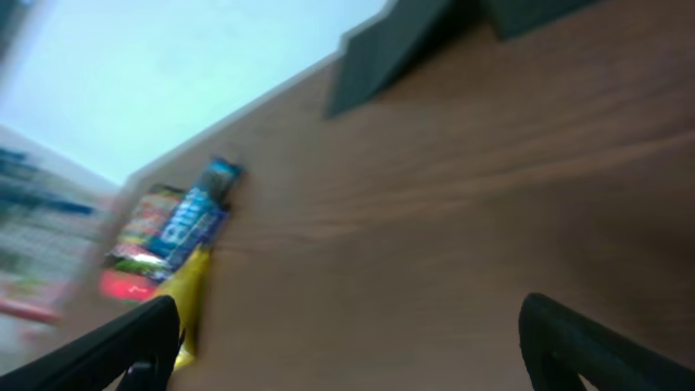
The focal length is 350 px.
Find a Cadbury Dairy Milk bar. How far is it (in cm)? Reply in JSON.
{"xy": [203, 199], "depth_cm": 51.6}
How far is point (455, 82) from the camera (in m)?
0.36
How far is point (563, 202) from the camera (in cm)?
23.3
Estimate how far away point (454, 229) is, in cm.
27.4
